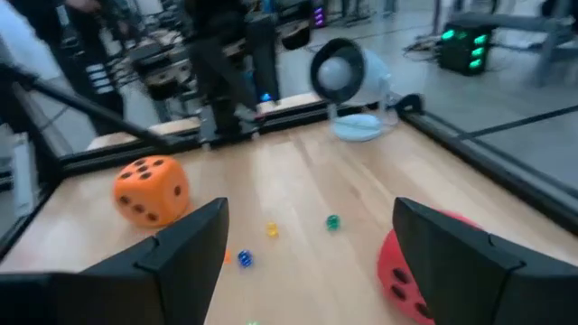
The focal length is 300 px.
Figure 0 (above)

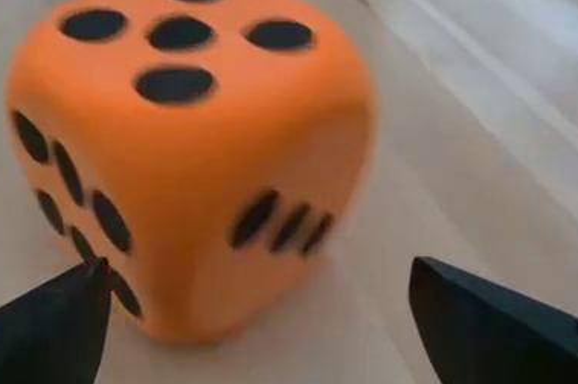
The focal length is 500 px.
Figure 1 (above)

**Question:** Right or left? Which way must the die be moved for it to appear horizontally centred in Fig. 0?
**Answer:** right

